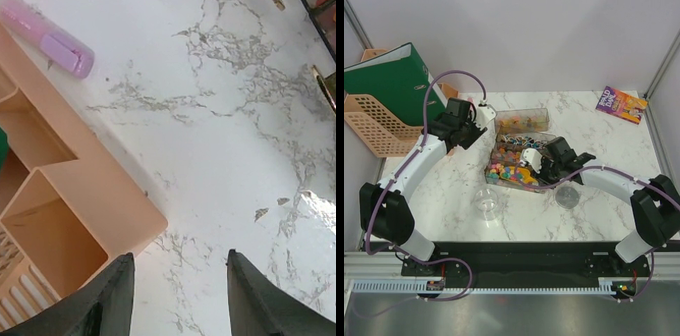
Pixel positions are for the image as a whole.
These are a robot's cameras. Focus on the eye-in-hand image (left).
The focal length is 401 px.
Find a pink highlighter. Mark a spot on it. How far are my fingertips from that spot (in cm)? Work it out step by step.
Where the fingertips would meet: at (179, 260), depth ≈ 14.9 cm
Pink highlighter: at (46, 41), depth ≈ 33.3 cm
Ahead = object depth − fingertip depth = 33.3 − 14.9 = 18.4 cm
Right of the fingertips ≈ -11.4 cm
Down from the fingertips ≈ -16.1 cm
Total distance = √(ahead² + right² + down²) = √(18.4² + (-11.4)² + (-16.1)²) = 27.0 cm
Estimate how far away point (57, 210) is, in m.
0.35
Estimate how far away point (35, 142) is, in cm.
33.1
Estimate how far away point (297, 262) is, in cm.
30.7
